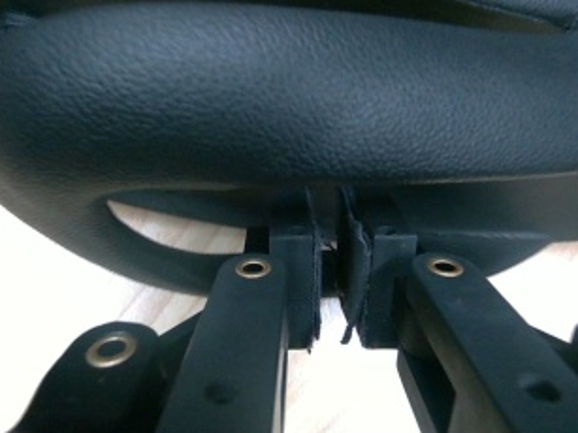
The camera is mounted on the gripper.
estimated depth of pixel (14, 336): 14.6 centimetres
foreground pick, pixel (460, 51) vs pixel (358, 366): pixel (460, 51)
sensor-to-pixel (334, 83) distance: 6.2 centimetres
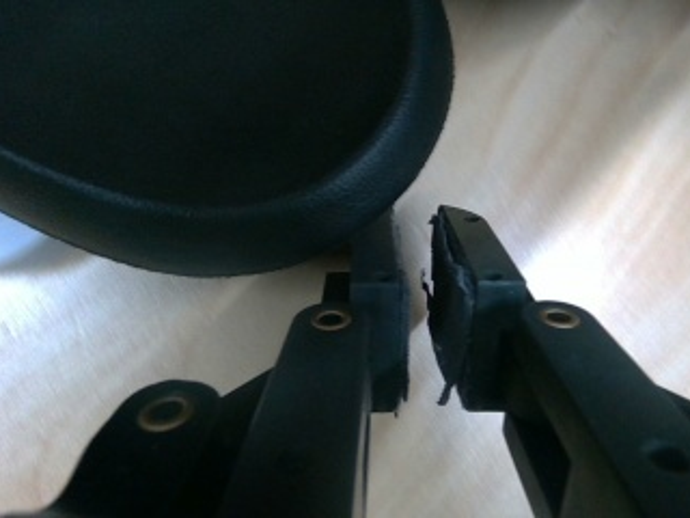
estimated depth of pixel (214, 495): 5.8 centimetres
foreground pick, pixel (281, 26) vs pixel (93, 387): pixel (281, 26)
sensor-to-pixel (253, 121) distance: 7.3 centimetres
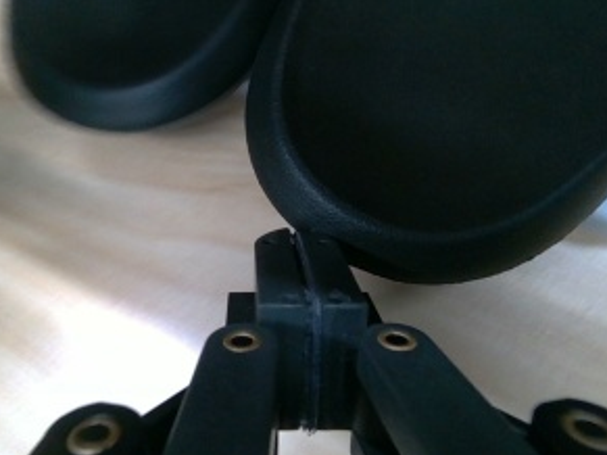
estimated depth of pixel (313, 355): 7.6 centimetres
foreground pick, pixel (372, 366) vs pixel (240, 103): pixel (372, 366)
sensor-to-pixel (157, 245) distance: 14.4 centimetres
